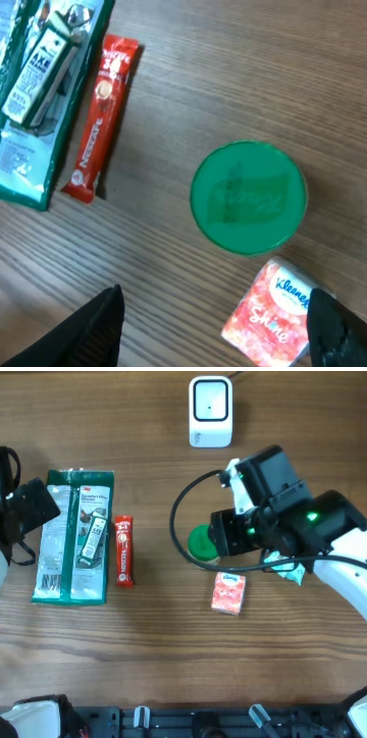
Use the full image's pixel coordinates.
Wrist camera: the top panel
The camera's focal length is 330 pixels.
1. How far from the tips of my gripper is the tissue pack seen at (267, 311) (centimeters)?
I'd put it at 16.3 centimeters.
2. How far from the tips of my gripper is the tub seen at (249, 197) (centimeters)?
I'd put it at 9.8 centimeters.
